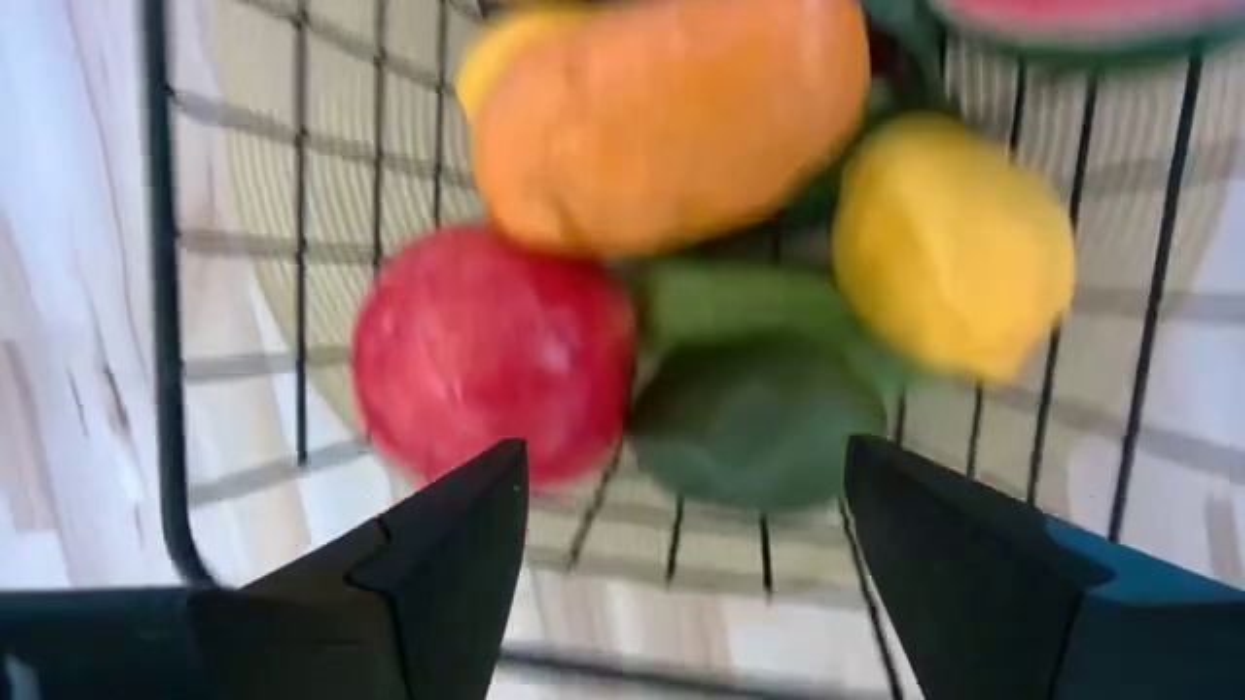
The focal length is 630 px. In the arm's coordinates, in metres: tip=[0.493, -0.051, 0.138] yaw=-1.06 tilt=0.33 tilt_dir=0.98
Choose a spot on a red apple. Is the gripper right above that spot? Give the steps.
Red apple: pixel (495, 327)
Going straight down, the gripper lands at: (701, 418)
Gap right in the image ≈ -0.049 m
Gap up in the image ≈ 0.024 m
Image right, in the arm's axes = (cos(yaw), sin(yaw)) = (cos(-1.06), sin(-1.06)) = (0.489, -0.872)
Image up, in the arm's axes = (-sin(yaw), cos(yaw)) = (0.872, 0.489)
Move = gap right · image right + gap up · image up = -0.049 · (0.489, -0.872) + 0.024 · (0.872, 0.489) = (-0.003, 0.054) m
Goal = tip + move = (0.493, -0.051) + (-0.003, 0.054) = (0.490, 0.003) m
Length of the move = √((-0.003)² + 0.054²) = 0.054 m
Lined up (within 0.02 m)? 0.054 ≥ 0.02, so no
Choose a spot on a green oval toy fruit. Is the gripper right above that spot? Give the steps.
Green oval toy fruit: pixel (753, 407)
Going straight down, the gripper lands at: (701, 418)
Gap right in the image ≈ 0.013 m
Gap up in the image ≈ 0.003 m
Image right, in the arm's axes = (cos(yaw), sin(yaw)) = (cos(-1.06), sin(-1.06)) = (0.489, -0.872)
Image up, in the arm's axes = (-sin(yaw), cos(yaw)) = (0.872, 0.489)
Move = gap right · image right + gap up · image up = 0.013 · (0.489, -0.872) + 0.003 · (0.872, 0.489) = (0.009, -0.010) m
Goal = tip + move = (0.493, -0.051) + (0.009, -0.010) = (0.502, -0.061) m
Length of the move = √(0.009² + (-0.010)²) = 0.013 m
Lined up (within 0.02 m)? 0.013 < 0.02, so yes
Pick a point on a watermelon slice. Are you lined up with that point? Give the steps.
Watermelon slice: pixel (1053, 30)
Going straight down, the gripper lands at: (701, 418)
Gap right in the image ≈ 0.073 m
Gap up in the image ≈ 0.085 m
Image right, in the arm's axes = (cos(yaw), sin(yaw)) = (cos(-1.06), sin(-1.06)) = (0.489, -0.872)
Image up, in the arm's axes = (-sin(yaw), cos(yaw)) = (0.872, 0.489)
Move = gap right · image right + gap up · image up = 0.073 · (0.489, -0.872) + 0.085 · (0.872, 0.489) = (0.110, -0.022) m
Goal = tip + move = (0.493, -0.051) + (0.110, -0.022) = (0.603, -0.073) m
Length of the move = √(0.110² + (-0.022)²) = 0.112 m
Lined up (within 0.02 m)? 0.112 ≥ 0.02, so no
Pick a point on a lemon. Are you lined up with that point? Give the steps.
Lemon: pixel (954, 226)
Going straight down, the gripper lands at: (701, 418)
Gap right in the image ≈ 0.060 m
Gap up in the image ≈ 0.047 m
Image right, in the arm's axes = (cos(yaw), sin(yaw)) = (cos(-1.06), sin(-1.06)) = (0.489, -0.872)
Image up, in the arm's axes = (-sin(yaw), cos(yaw)) = (0.872, 0.489)
Move = gap right · image right + gap up · image up = 0.060 · (0.489, -0.872) + 0.047 · (0.872, 0.489) = (0.070, -0.029) m
Goal = tip + move = (0.493, -0.051) + (0.070, -0.029) = (0.563, -0.080) m
Length of the move = √(0.070² + (-0.029)²) = 0.076 m
Lined up (within 0.02 m)? 0.076 ≥ 0.02, so no
